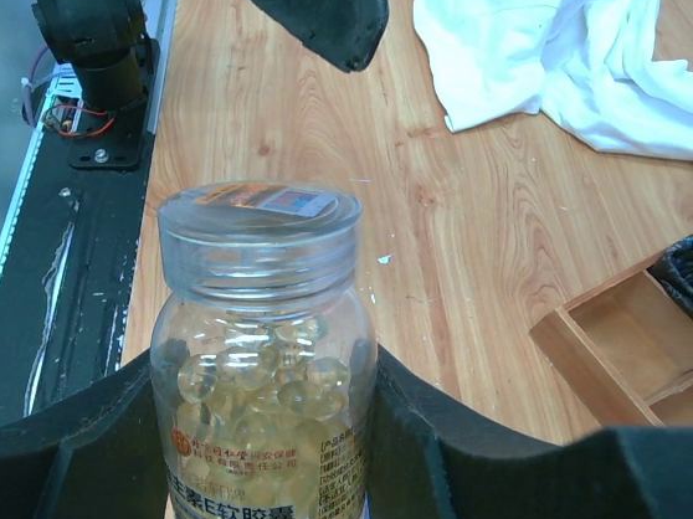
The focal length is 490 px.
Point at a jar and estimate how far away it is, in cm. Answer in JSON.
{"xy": [263, 354], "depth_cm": 8.3}
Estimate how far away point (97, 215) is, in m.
0.457
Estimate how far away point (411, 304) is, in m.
0.419
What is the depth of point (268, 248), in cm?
7.6
